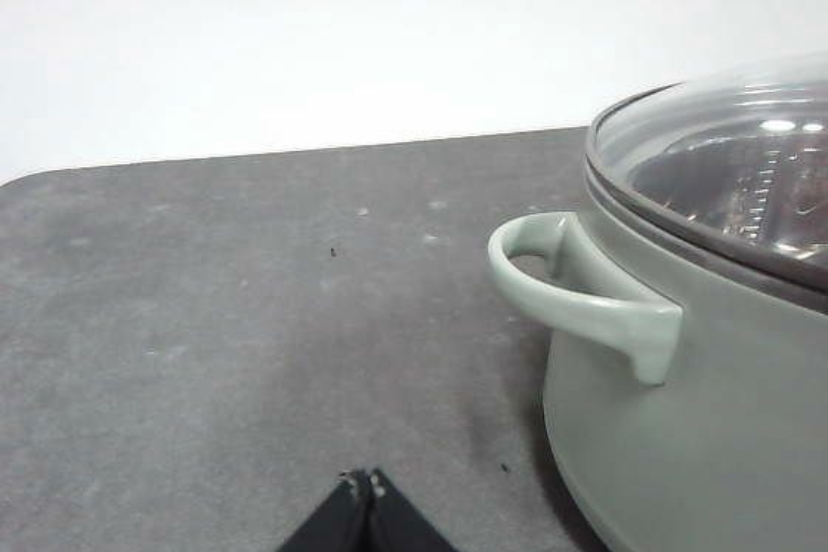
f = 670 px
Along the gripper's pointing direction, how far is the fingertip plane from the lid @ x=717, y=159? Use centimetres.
Approximately 18.7 cm.
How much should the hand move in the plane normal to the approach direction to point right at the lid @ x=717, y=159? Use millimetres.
Right: 152 mm, up: 49 mm.
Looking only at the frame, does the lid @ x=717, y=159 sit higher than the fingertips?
Yes.
